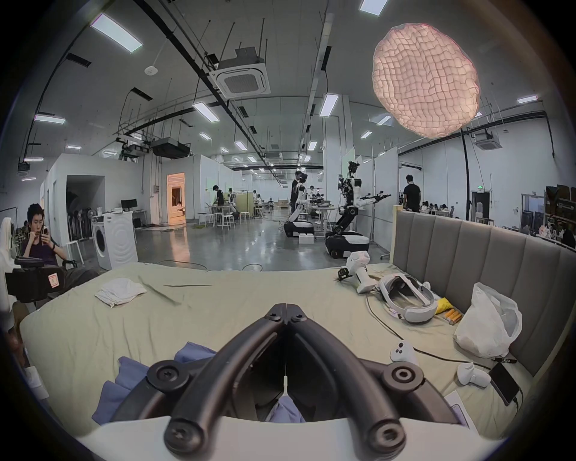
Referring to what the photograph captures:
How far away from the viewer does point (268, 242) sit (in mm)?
3610

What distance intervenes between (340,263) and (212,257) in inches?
81.04

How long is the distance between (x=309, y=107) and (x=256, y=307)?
241.29 inches

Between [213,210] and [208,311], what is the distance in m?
6.357

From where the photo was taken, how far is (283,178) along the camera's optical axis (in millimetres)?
6978

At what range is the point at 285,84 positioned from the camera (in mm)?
4150

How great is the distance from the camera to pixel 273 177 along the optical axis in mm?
7026

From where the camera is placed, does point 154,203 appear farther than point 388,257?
Yes

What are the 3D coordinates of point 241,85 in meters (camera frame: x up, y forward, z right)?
(2.842, 2.465, -0.907)

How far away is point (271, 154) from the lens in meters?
7.167

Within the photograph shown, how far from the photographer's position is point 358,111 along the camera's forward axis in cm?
523.9

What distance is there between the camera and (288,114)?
18.581 feet

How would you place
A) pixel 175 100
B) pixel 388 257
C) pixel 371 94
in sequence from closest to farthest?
pixel 388 257, pixel 175 100, pixel 371 94

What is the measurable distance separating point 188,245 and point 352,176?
11.481 feet

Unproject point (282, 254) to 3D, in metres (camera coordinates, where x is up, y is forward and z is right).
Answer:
(-0.398, 2.860, -0.103)

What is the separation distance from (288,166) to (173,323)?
7.200 meters

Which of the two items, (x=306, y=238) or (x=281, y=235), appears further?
(x=281, y=235)

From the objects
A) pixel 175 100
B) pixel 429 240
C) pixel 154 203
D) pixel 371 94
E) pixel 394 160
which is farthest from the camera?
pixel 154 203

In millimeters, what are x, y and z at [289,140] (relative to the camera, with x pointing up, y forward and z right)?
(4181, 7156, 51)

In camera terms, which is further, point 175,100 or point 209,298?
point 175,100

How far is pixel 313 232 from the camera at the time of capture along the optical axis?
12.876 ft

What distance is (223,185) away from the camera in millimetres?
6990

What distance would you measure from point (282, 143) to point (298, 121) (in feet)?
4.672
